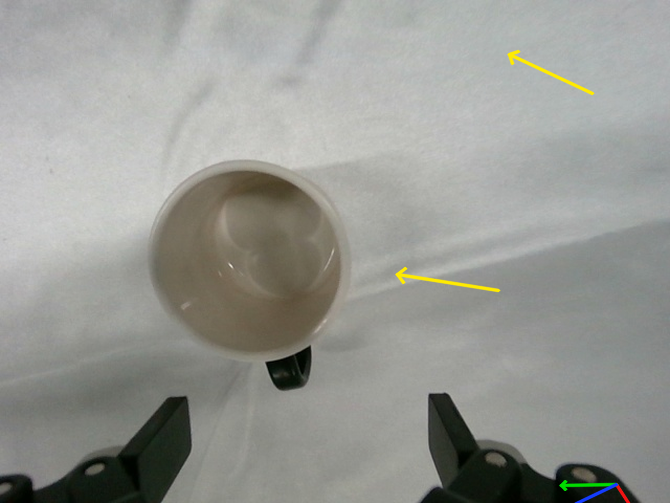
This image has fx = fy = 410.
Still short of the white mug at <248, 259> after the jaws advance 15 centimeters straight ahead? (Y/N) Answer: N
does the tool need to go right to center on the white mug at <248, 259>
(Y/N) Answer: N
